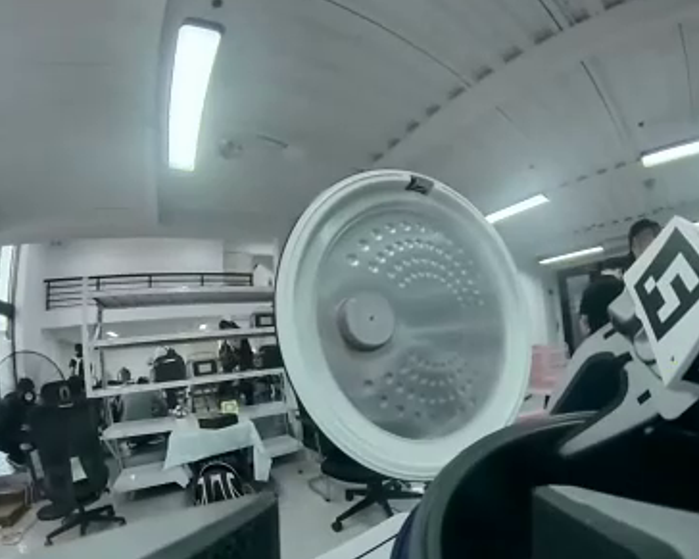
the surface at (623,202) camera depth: 10.4 feet
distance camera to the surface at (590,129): 6.8 feet
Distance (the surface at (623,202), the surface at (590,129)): 6.8 feet
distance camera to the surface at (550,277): 16.0 feet
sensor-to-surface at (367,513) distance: 5.1 feet
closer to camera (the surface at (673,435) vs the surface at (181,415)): the surface at (673,435)
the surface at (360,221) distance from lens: 0.8 feet
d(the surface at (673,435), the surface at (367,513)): 6.8 feet
